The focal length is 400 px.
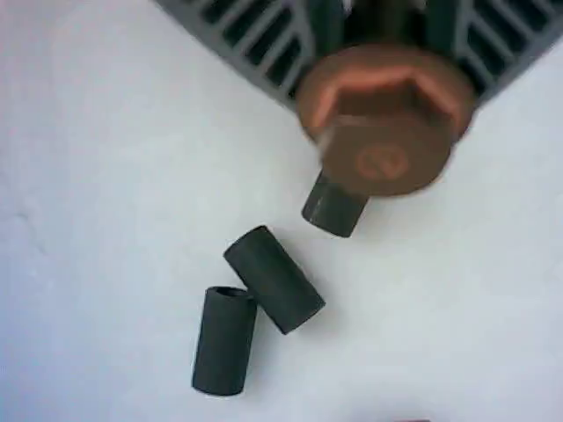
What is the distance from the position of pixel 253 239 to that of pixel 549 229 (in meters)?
0.249

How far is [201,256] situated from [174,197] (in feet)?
0.151

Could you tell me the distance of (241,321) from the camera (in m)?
0.243

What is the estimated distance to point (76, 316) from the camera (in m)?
0.263

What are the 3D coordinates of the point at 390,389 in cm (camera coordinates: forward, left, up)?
(28.9, -7.9, -13.0)

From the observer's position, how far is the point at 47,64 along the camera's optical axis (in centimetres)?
27.7

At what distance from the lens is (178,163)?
285 mm

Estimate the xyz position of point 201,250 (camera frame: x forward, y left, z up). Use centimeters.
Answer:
(28.0, 5.6, -2.9)

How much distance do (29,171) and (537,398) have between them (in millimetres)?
408

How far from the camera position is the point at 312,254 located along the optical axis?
11.50 inches

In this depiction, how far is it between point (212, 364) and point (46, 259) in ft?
0.433

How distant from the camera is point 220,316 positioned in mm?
240

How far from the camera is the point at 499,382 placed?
0.302m

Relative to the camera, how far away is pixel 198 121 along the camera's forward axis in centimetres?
28.9
